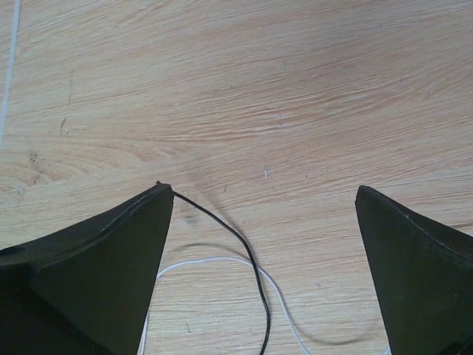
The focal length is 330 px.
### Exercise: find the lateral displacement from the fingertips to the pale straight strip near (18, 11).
9.3 inches to the left

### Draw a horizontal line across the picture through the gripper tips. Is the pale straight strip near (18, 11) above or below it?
above

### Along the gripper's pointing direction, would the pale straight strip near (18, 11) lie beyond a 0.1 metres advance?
yes

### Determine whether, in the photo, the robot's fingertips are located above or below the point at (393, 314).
above

